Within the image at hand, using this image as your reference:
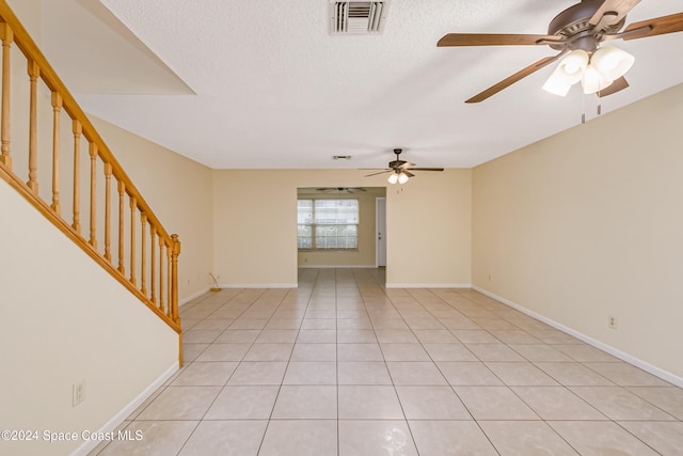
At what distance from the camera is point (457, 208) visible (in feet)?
19.8

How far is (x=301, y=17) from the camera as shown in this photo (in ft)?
5.00

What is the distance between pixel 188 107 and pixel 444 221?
4.97 meters

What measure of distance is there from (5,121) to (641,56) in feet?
11.8

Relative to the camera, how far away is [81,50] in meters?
2.09

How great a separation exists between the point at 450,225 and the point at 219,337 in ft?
15.6

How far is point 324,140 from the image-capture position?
3.82 meters

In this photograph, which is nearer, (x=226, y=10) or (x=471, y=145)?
(x=226, y=10)

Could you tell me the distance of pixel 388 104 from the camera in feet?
8.64

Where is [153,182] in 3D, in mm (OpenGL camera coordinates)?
(-2562, 624, -3953)

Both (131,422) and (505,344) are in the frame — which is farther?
(505,344)

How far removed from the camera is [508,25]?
1.59 meters

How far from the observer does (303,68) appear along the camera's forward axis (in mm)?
2012

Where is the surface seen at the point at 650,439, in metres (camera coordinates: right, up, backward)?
(1.93, -1.32, -1.81)

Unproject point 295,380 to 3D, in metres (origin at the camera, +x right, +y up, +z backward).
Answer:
(-0.40, -1.30, -2.48)

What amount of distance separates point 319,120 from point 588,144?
2954mm

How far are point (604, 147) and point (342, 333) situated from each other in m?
3.49

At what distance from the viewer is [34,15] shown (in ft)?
5.79

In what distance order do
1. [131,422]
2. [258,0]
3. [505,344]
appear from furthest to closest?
[505,344] > [131,422] > [258,0]

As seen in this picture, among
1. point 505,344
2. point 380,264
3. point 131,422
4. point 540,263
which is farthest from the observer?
point 380,264

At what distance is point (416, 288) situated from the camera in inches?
236

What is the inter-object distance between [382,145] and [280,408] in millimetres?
3314
